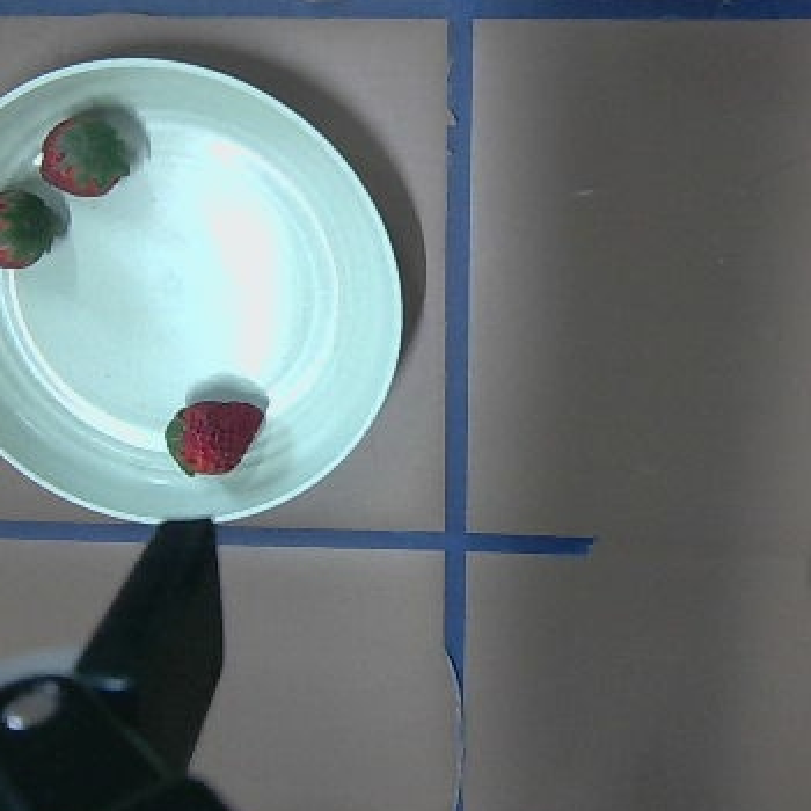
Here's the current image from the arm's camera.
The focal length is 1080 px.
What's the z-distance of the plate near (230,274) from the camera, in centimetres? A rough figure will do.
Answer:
45 cm
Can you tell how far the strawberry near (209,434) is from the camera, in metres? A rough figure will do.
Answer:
0.44 m
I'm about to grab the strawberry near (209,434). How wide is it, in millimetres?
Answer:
34 mm
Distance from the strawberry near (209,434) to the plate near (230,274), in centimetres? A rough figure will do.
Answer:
7 cm
